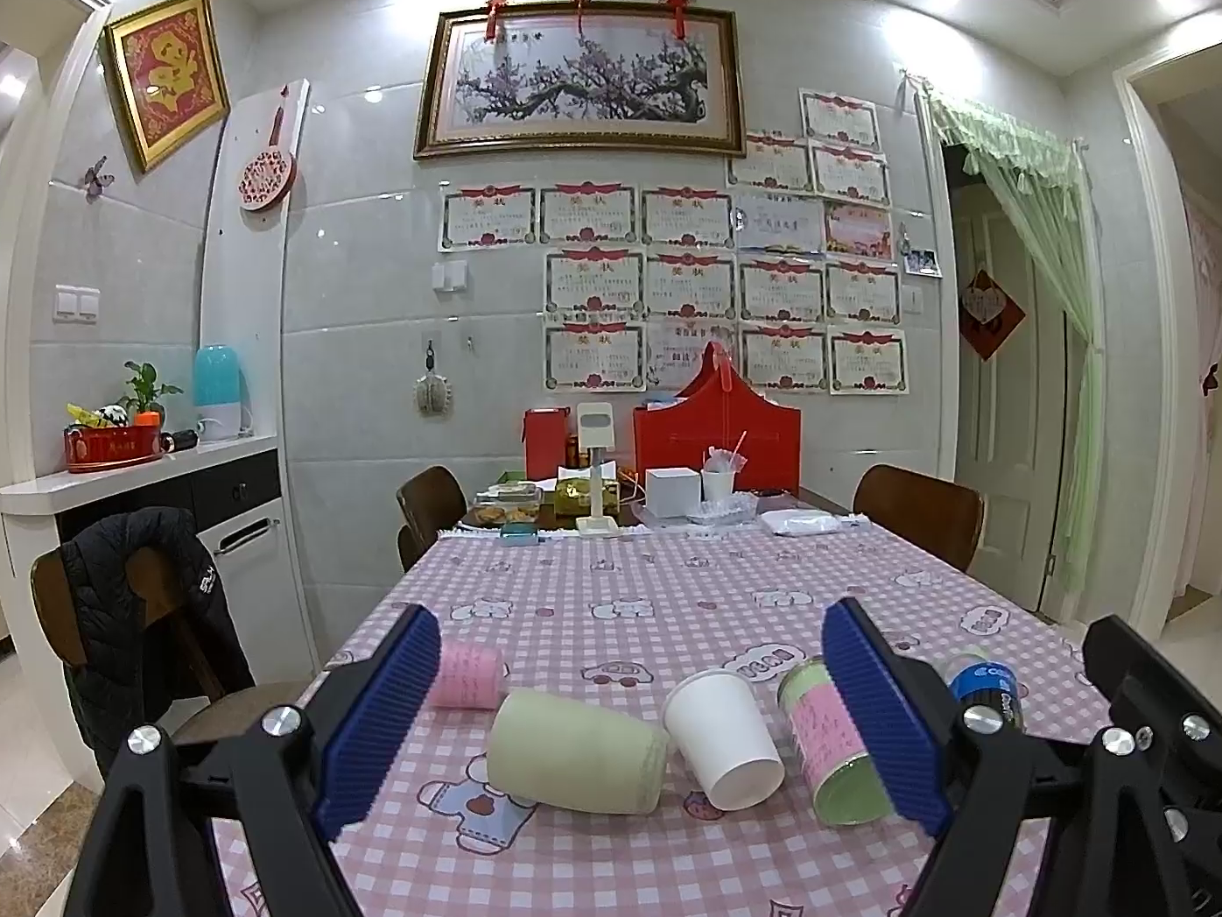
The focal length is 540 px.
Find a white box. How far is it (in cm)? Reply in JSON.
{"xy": [670, 490], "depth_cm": 108.7}
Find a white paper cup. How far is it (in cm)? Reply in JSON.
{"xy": [713, 720], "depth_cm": 32.8}
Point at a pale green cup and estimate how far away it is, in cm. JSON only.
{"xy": [558, 751], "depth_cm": 28.8}
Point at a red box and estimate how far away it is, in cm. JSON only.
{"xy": [544, 427], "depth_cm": 129.6}
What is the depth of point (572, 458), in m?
1.35
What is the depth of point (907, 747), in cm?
7.2
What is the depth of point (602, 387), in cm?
144.9
